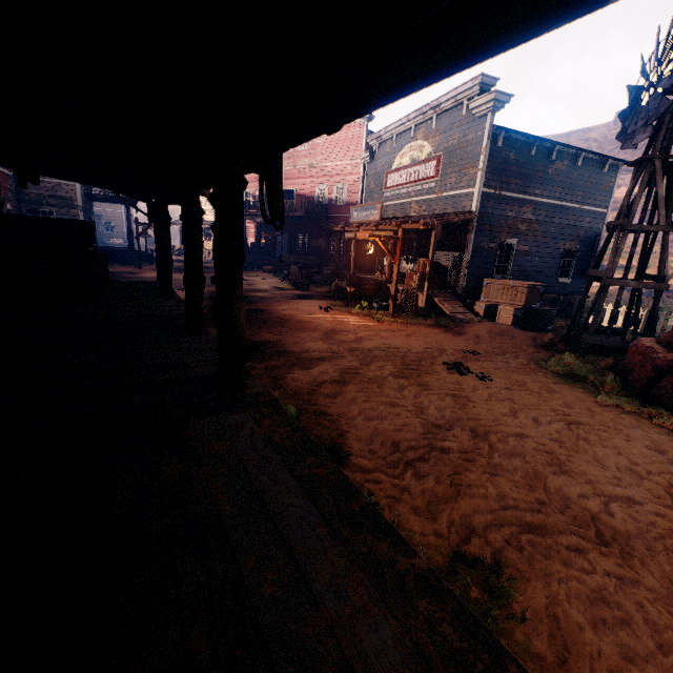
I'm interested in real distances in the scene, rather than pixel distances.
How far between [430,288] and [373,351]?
698 centimetres

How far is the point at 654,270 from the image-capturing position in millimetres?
30781

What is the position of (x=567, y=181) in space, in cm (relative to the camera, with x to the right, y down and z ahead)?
(990, -665, 1443)

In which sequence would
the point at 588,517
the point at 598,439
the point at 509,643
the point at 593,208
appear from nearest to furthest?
the point at 509,643
the point at 588,517
the point at 598,439
the point at 593,208

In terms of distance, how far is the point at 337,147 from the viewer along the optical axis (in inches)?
1075

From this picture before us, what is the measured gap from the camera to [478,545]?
10.2 feet

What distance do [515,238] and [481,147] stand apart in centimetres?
395

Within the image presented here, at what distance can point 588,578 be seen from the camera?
286cm

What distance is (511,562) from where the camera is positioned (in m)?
3.00

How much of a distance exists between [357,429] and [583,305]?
9.26 meters

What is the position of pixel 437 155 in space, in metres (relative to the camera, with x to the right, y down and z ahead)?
(4.50, -8.05, 14.94)

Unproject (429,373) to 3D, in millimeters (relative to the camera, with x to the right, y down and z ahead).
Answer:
(2059, 826, 7445)

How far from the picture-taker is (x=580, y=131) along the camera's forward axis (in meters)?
64.8

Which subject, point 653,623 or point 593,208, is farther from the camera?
point 593,208

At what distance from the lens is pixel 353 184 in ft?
88.3

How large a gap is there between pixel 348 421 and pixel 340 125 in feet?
12.9

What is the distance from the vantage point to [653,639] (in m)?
2.46

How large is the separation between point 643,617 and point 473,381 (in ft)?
15.7

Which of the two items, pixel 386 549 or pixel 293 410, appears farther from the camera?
pixel 293 410

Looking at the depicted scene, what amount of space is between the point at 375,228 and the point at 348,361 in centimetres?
1020

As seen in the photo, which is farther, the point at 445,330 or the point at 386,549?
the point at 445,330

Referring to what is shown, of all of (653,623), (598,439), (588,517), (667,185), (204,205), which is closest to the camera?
(653,623)

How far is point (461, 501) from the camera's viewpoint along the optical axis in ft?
12.1
